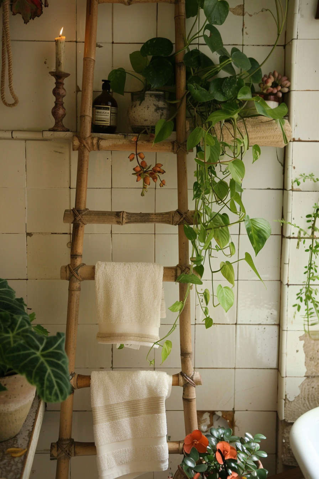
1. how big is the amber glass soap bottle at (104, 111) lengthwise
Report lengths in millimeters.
183 millimeters
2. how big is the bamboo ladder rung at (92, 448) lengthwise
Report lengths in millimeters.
454 millimeters
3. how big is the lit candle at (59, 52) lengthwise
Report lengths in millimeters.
151 millimeters
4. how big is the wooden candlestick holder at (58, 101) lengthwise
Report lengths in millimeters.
208 millimeters
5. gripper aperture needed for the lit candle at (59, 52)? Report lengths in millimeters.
28 millimeters
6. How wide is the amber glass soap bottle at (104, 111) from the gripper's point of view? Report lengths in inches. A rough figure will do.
3 inches
